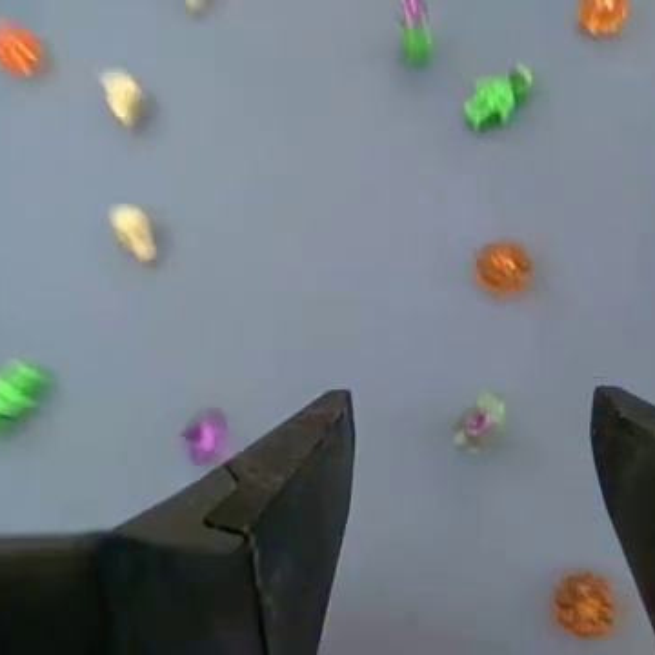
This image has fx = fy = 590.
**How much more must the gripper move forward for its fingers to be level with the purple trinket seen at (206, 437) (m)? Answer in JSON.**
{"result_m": 0.120}

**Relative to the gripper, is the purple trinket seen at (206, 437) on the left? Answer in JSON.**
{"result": true}

